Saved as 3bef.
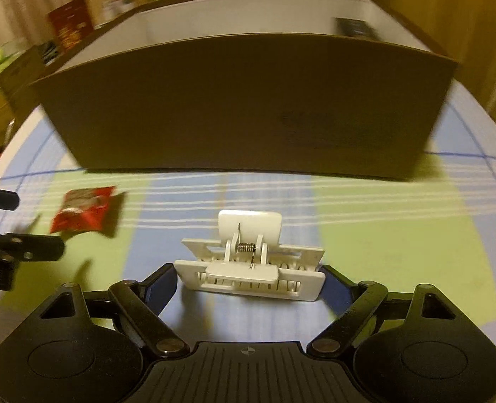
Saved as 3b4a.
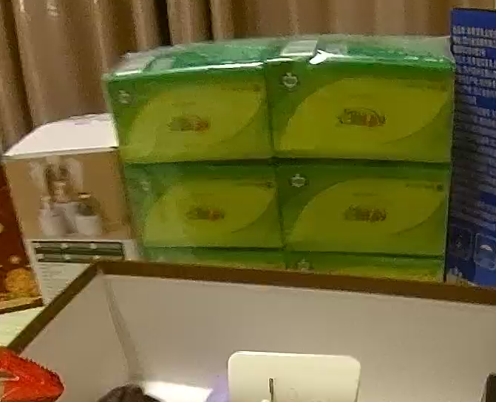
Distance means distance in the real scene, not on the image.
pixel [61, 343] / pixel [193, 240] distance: 15.6 centimetres
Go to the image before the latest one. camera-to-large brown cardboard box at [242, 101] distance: 16.6 centimetres
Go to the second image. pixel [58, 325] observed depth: 35.9 centimetres
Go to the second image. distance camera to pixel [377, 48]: 38.6 centimetres
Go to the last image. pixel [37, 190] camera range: 49.4 centimetres
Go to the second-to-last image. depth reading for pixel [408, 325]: 5.8 centimetres
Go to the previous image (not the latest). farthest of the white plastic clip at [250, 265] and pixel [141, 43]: pixel [141, 43]
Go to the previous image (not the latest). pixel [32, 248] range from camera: 13.0 centimetres
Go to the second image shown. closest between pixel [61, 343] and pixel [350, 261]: pixel [61, 343]
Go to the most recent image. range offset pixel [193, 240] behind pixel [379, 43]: 8.1 centimetres
